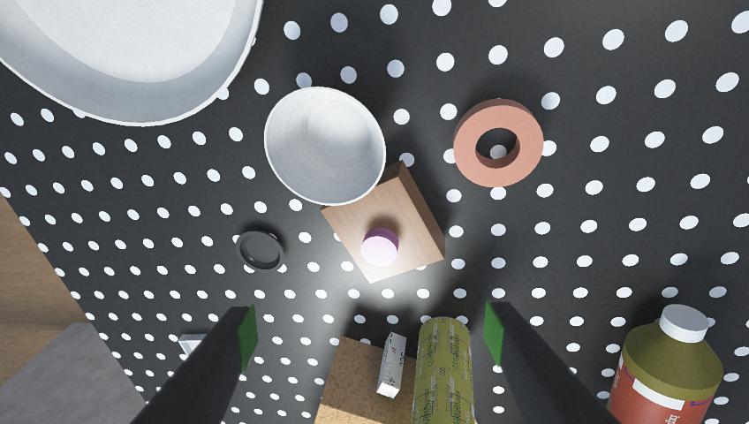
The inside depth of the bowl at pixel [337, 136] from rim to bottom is 4.2 cm.
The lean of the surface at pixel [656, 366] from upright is 33°.
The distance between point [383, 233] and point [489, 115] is 12.1 cm.
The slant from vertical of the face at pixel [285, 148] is 23°.
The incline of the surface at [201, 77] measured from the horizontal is 31°.
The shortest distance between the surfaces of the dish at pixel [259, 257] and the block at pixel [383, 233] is 7.4 cm.
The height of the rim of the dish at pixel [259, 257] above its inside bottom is 0.6 cm.
